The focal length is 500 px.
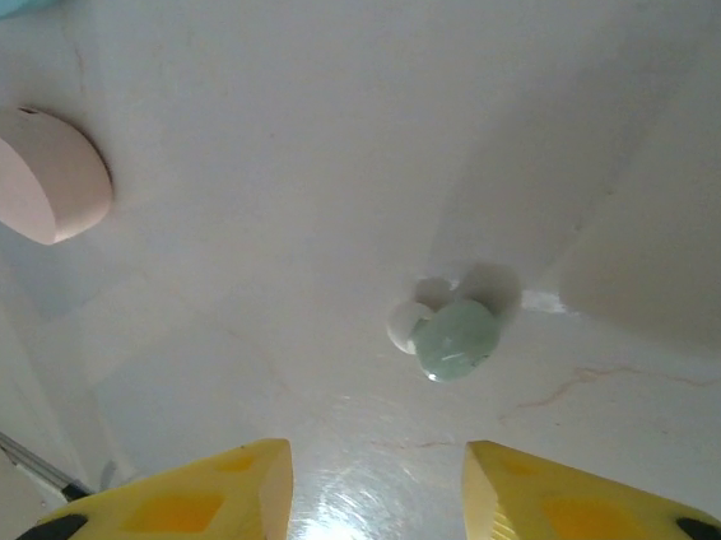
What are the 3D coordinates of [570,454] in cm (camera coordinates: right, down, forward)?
(5.1, 4.5, 11.9)

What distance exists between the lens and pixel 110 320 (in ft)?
0.781

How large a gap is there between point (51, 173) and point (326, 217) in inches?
3.65

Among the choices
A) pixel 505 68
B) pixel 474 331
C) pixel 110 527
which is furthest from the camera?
pixel 474 331

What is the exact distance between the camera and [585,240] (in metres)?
0.091

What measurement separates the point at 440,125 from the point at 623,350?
0.058 meters

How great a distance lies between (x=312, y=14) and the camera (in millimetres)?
100

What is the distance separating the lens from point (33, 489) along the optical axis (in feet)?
2.339

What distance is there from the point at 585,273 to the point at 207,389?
6.78 inches

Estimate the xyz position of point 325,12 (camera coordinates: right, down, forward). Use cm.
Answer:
(-0.7, -5.0, 9.8)

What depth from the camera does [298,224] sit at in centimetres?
13.3

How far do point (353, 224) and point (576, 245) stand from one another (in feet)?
0.169

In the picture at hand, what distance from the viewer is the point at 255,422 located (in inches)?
8.12

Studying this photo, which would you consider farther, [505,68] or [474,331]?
[474,331]

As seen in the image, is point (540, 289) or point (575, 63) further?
point (540, 289)

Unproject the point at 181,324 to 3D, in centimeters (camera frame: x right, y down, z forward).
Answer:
(-7.1, 2.2, 19.9)

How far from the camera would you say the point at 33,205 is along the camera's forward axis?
6.34 inches

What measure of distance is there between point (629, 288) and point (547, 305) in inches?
0.65

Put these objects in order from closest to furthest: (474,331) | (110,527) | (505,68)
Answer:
(110,527) → (505,68) → (474,331)

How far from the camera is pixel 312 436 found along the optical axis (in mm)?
186

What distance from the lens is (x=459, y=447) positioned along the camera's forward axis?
5.57 inches

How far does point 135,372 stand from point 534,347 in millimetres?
215

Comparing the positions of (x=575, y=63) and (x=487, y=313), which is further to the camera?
(x=487, y=313)
